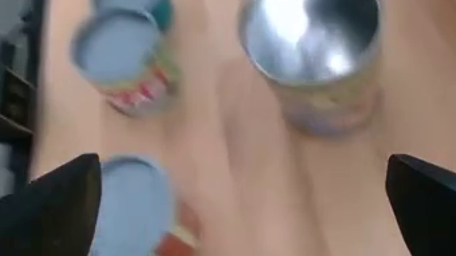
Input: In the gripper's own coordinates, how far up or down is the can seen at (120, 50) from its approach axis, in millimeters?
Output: down: 21 mm
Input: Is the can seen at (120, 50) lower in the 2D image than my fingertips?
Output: no
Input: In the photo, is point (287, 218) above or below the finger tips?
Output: below
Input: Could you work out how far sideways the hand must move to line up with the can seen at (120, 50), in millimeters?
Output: left: 73 mm
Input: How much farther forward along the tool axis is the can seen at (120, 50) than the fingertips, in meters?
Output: 0.199 m
